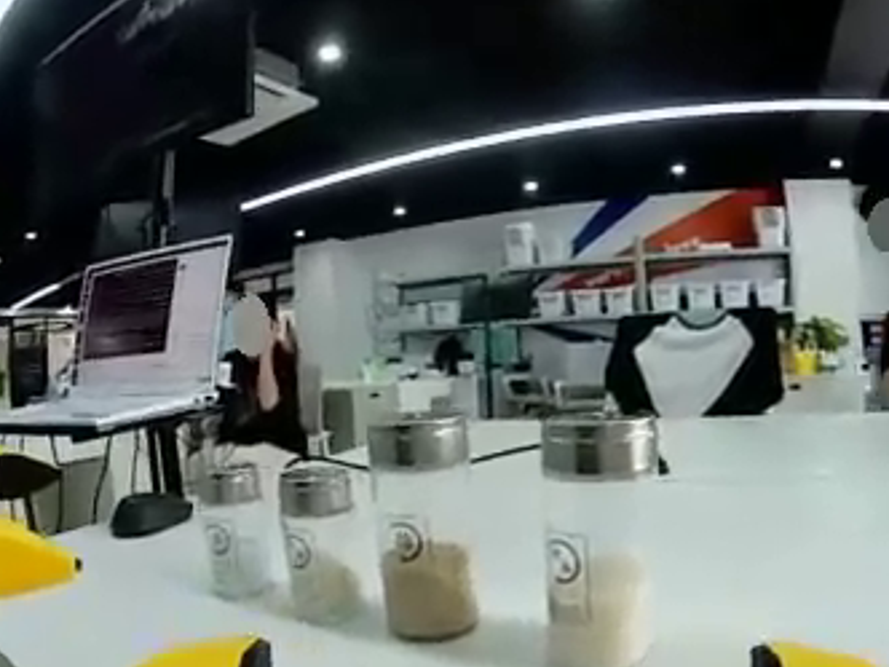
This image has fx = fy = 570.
Seen from the camera, of the laptop at [151, 309] and the jar at [419, 451] the further one is the laptop.
The estimated width of the jar at [419, 451] is 4.5cm.
